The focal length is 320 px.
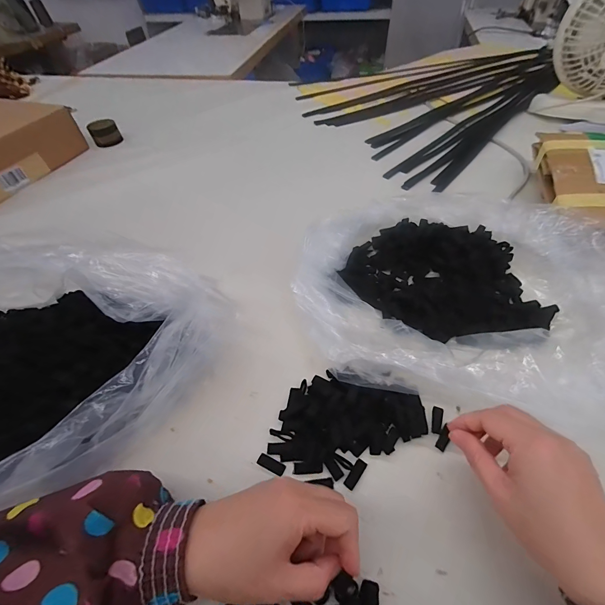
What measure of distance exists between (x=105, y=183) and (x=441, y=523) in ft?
2.63

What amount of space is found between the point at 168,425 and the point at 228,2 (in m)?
1.72

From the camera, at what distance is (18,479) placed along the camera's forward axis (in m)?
0.25

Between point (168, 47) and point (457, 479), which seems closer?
point (457, 479)

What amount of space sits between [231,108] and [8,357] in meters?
0.68

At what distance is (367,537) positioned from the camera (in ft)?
0.83

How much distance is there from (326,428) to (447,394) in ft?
0.39

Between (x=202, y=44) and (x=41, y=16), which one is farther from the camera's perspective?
(x=41, y=16)

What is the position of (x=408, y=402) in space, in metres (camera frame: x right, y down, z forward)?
(0.107, 0.100, 0.312)

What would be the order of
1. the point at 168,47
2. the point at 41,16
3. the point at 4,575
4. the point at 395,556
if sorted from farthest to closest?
the point at 41,16 → the point at 168,47 → the point at 395,556 → the point at 4,575

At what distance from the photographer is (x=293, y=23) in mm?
1574

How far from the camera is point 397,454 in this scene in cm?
29.0

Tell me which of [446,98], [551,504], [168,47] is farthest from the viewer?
[168,47]

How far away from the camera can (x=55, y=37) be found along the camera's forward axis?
6.304 feet

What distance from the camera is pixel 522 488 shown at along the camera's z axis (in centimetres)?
19.4

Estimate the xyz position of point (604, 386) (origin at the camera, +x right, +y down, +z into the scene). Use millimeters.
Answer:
(276, 77, 273)

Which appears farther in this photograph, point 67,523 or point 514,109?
point 514,109

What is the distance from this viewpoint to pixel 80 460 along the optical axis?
0.844 feet

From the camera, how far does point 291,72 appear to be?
5.645 ft

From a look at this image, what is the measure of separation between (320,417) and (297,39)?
200.4 cm

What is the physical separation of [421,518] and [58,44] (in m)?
2.66

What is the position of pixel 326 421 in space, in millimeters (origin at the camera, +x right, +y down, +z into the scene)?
(25, 112, 300)

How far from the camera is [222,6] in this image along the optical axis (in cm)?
135.2
